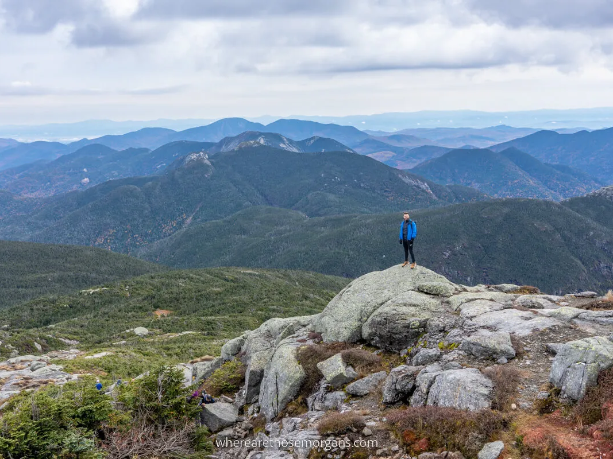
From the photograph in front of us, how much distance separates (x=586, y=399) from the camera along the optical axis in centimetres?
1251

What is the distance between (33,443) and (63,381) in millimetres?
19559

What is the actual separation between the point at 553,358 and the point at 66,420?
21069 mm

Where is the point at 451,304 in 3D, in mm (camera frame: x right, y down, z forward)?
(8968, 4707, 23452)

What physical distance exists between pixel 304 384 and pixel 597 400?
478 inches

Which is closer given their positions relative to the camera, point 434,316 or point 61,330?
point 434,316

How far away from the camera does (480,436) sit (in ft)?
39.1

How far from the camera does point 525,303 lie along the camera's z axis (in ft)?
76.9

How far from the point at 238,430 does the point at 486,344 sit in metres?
13.0

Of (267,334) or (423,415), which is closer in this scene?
(423,415)

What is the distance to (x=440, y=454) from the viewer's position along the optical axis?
11663 mm

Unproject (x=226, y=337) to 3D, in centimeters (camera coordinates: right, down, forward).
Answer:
(-1290, 1731, 5969)

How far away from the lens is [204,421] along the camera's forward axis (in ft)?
65.5

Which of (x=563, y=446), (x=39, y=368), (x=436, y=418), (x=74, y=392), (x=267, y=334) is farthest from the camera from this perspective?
(x=39, y=368)

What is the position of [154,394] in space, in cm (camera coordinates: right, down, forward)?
(-757, 823, 1845)

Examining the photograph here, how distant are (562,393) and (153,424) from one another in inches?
682

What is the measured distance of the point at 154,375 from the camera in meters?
19.3

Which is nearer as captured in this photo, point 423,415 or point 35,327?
point 423,415

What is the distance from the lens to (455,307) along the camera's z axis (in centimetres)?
2305

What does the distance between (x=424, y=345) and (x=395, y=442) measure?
7.48m

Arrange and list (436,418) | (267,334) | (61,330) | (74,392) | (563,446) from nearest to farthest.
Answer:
(563,446)
(436,418)
(74,392)
(267,334)
(61,330)

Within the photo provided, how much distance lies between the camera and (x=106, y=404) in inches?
675

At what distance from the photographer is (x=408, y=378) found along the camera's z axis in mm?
16344
